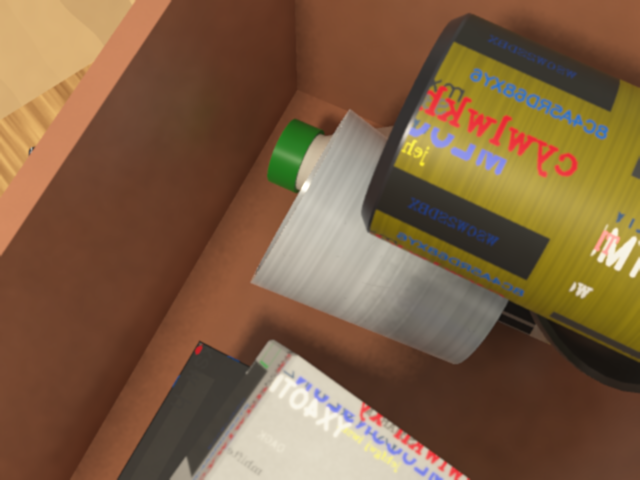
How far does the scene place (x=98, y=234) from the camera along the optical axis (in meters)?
0.348

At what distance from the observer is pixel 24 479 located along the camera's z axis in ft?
1.245

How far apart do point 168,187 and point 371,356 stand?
12.1cm

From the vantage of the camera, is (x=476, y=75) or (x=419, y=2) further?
(x=419, y=2)

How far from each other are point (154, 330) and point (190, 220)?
0.053 m

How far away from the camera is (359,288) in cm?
36.2

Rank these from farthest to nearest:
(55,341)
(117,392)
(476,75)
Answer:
1. (117,392)
2. (55,341)
3. (476,75)

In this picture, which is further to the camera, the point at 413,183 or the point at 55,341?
the point at 55,341

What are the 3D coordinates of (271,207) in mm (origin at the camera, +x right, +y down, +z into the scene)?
(-22, -15, 481)

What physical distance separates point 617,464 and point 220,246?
19.4cm

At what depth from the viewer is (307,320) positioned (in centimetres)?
45.8

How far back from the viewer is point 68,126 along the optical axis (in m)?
0.305

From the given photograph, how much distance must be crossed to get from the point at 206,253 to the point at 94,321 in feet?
0.328

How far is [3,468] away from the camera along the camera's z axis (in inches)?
14.02

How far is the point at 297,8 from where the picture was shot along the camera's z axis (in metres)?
0.447

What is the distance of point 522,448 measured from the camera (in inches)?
17.15

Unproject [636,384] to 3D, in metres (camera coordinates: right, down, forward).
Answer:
(0.108, 0.049, 0.358)
